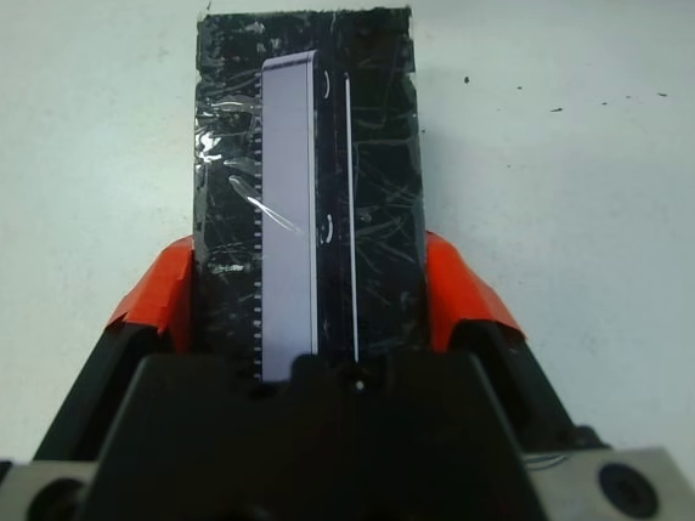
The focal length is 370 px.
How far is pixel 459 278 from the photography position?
9.7cm

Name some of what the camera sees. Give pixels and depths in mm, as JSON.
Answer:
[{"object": "lid", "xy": [367, 128], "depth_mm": 107}]

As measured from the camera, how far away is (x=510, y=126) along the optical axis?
145mm

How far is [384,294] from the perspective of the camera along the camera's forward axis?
10.0cm

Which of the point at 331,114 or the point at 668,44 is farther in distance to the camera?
the point at 668,44

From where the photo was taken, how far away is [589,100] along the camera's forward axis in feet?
0.48

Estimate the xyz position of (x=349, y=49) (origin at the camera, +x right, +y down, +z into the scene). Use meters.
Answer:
(0.000, -0.062, 0.111)

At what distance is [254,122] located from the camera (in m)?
0.11

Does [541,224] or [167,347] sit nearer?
[167,347]

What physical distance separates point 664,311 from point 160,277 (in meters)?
0.16

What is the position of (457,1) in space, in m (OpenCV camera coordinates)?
(0.043, -0.101, 0.152)

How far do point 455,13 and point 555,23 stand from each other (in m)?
0.04

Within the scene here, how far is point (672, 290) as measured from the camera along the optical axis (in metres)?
0.14

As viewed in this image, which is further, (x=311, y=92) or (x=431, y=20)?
(x=431, y=20)

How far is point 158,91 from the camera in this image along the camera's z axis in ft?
0.46

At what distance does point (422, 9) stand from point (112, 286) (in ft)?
0.53

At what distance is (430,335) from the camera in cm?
9.9

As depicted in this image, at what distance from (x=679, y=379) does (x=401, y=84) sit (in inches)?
5.20
